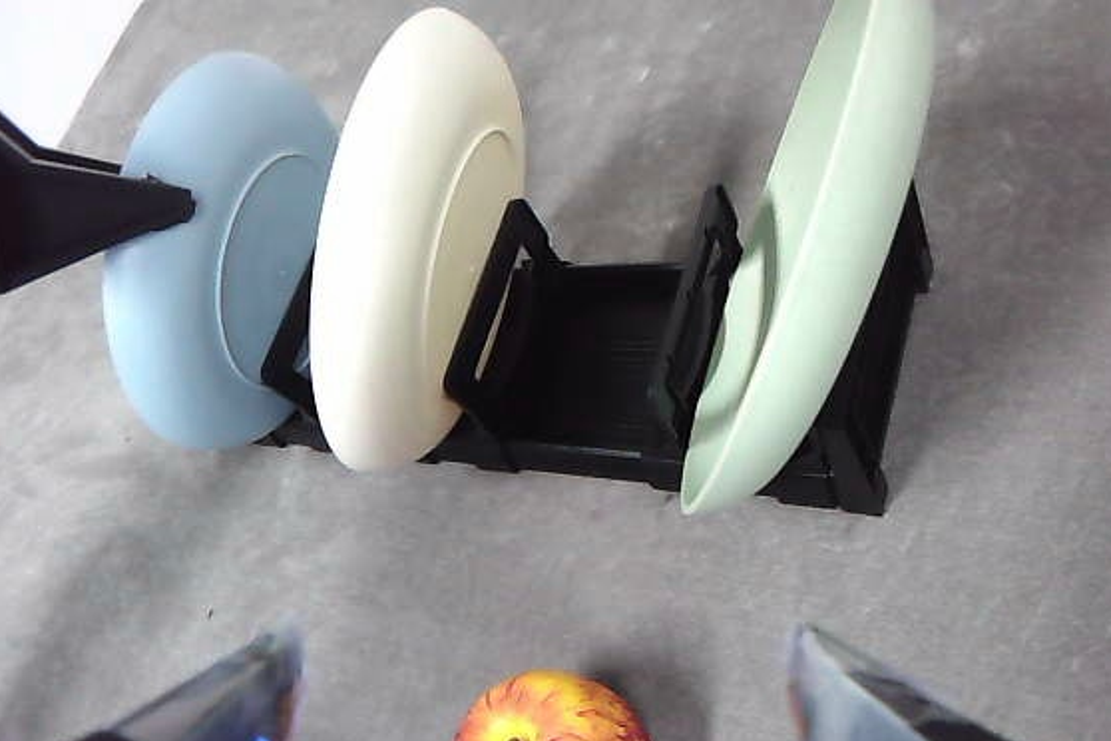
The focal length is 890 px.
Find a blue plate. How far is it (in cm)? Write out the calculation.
Pixel: (223, 259)
Opposite edges: (182, 444), (244, 55)
Apparent size = √((244 - 182)² + (444 - 55)²) = 394 px
Physical size ≈ 18.9 cm
Depth = focal length · physical size / apparent size = 890 · 18.9 / 394 = 42.7 cm
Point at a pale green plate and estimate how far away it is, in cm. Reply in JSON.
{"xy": [821, 238], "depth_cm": 22.6}
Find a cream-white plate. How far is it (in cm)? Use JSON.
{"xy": [417, 222], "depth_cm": 32.3}
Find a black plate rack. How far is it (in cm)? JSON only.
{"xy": [590, 359], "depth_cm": 45.9}
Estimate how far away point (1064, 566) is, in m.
0.323
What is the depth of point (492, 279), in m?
0.414
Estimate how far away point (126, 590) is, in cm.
55.1
